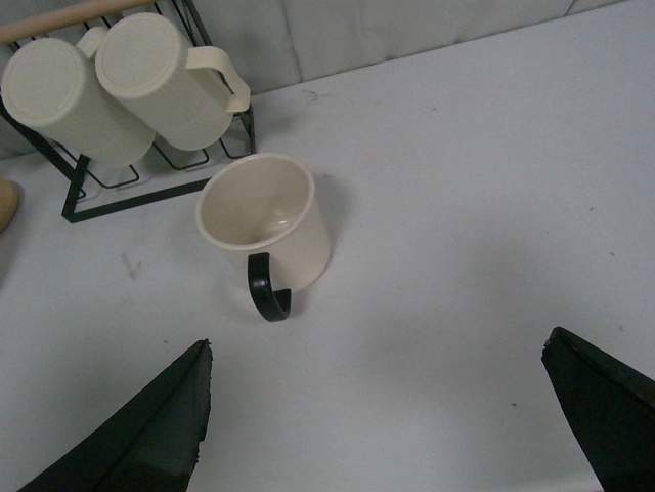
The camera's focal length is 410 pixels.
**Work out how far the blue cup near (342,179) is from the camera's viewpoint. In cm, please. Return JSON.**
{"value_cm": null}

**Between point (209,48) and point (380,396), what's the distance (cm)? Return JSON.**
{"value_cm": 29.7}

**If I'm looking through this camera, how far away is point (352,377) (cm)? Return JSON.**
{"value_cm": 30.9}

